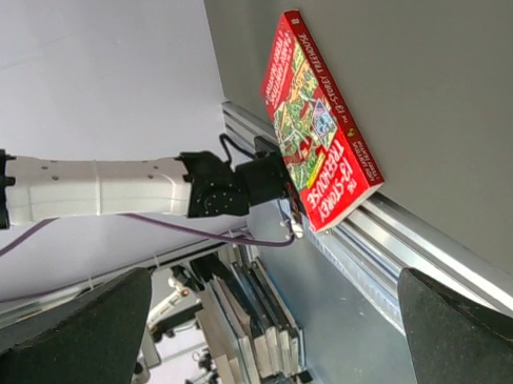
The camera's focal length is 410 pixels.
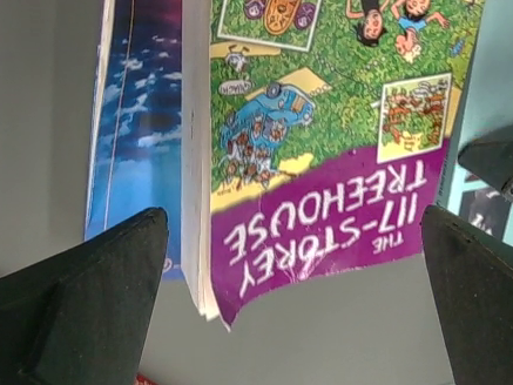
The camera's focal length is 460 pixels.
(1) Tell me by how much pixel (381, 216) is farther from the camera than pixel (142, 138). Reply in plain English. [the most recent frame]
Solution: The offset in depth of pixel (381, 216) relative to pixel (142, 138) is 3.1 cm.
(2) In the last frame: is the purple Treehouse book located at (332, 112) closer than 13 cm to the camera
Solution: No
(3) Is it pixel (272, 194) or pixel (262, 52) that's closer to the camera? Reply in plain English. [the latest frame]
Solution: In the depth comparison of pixel (272, 194) and pixel (262, 52), the closer one is pixel (262, 52).
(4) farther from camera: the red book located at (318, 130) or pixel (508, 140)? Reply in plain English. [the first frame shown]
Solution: Of the pair the red book located at (318, 130) and pixel (508, 140), the one farther out is the red book located at (318, 130).
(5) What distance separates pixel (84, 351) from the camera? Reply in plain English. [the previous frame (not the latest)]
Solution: Pixel (84, 351) lies at roughly 9.8 cm from the camera.
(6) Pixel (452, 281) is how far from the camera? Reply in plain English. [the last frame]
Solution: By my estimate, pixel (452, 281) is 11.8 cm from the camera.
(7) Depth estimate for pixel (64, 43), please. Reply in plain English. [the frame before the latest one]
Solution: The distance between the lens and pixel (64, 43) is 72.6 cm.
